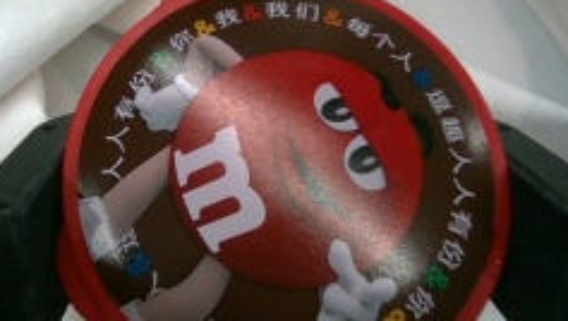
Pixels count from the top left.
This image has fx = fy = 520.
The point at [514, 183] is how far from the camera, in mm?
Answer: 84
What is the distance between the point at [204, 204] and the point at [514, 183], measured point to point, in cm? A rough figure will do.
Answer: 5
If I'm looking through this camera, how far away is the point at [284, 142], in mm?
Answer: 81
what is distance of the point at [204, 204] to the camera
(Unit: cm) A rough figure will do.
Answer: 8
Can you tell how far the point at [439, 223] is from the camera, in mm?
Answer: 83
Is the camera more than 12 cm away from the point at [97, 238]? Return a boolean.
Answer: False
